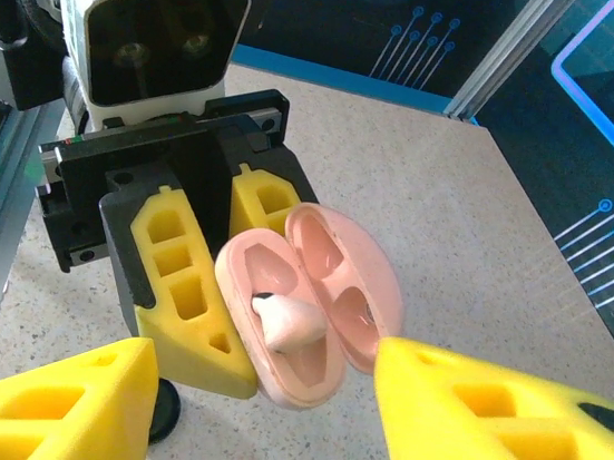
width (the earbud at pixel (293, 323)) ... 0.6in.
sensor-to-black disc at pixel (166, 412) distance ... 12.6in.
